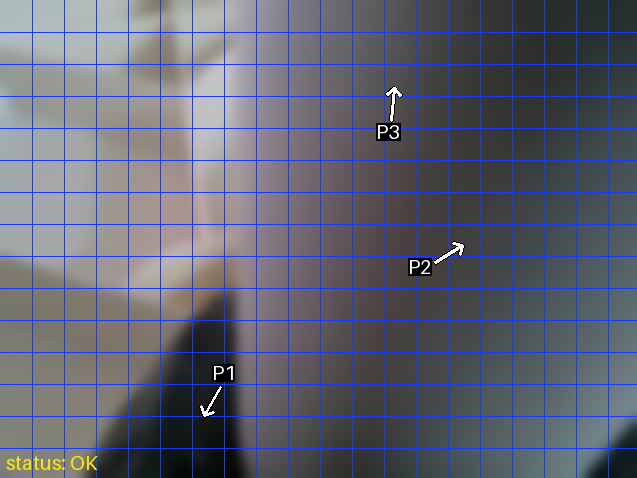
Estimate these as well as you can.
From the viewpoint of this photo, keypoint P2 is 5.0 centimeters away.
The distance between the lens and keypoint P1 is 6.0 centimeters.
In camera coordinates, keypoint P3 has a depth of 4.6 centimeters.
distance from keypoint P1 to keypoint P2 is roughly 3.4 centimeters
